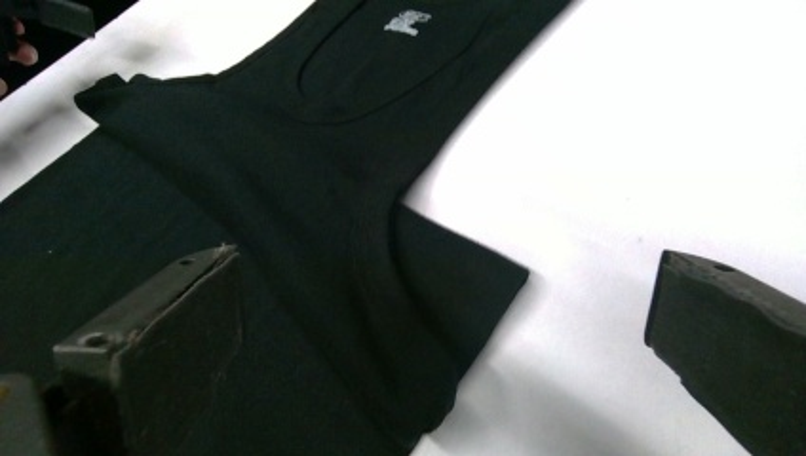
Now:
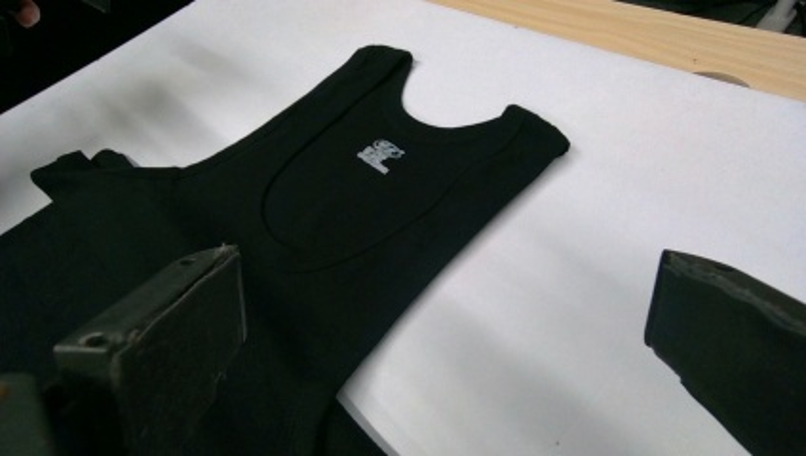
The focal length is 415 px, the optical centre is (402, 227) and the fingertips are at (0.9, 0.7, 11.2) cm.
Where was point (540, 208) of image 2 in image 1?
[574, 27]
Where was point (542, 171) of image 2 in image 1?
[568, 1]
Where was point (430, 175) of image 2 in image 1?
[460, 26]
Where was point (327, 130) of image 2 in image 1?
[352, 15]
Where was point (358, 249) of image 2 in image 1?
[399, 95]
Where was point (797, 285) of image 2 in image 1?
out of view
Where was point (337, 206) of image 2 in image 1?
[372, 68]
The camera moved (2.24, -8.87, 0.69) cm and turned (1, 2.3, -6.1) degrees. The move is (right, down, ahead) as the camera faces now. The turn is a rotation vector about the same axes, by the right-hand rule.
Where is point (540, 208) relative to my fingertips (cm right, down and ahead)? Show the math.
Match in image 1: (574, 27)
Lens distortion: small
With the camera's turn undone = (574, 27) rotated by (-1, -2.3, 6.1) degrees = (573, 57)
Disparity in y = 57 - 208 = -151 px
Pixels from centre = 57 - 227 = -170 px
Depth = (focal length * move down - pixels from centre * move ahead) / disparity = (415 * (-8.87) - (-170) * 0.69) / (-151) = (-3681.05 - (-117.3)) / (-151) = -3563.75 / (-151) = 23.6 cm
Right of the camera = (x - centre x) * depth / focal length = (540 - 402) * 23.6 / 415 = 7.8 cm
Down from the camera = (y - centre y) * depth / focal length = (208 - 227) * 23.6 / 415 = -1.1 cm
From the fingertips = (right, down, depth) - fingertips = (7.8, -1.1, 23.6) - (0.9, 0.7, 11.2) = (6.9, -1.8, 12.4) cm
Between the fingers? no
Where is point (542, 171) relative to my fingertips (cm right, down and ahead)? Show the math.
Match in image 1: (568, 1)
Lens distortion: small
With the camera's turn undone = (568, 1) rotated by (-1, -2.3, 6.1) degrees = (570, 31)
Disparity in y = 31 - 171 = -140 px
Pixels from centre = 31 - 227 = -196 px
Depth = (focal length * move down - pixels from centre * move ahead) / disparity = (415 * (-8.87) - (-196) * 0.69) / (-140) = (-3681.05 - (-135.24)) / (-140) = -3545.81 / (-140) = 25.3 cm
Right of the camera = (x - centre x) * depth / focal length = (542 - 402) * 25.3 / 415 = 8.5 cm
Down from the camera = (y - centre y) * depth / focal length = (171 - 227) * 25.3 / 415 = -3.4 cm
From the fingertips = (right, down, depth) - fingertips = (8.5, -3.4, 25.3) - (0.9, 0.7, 11.2) = (7.6, -4.1, 14.1) cm
Between the fingers? no
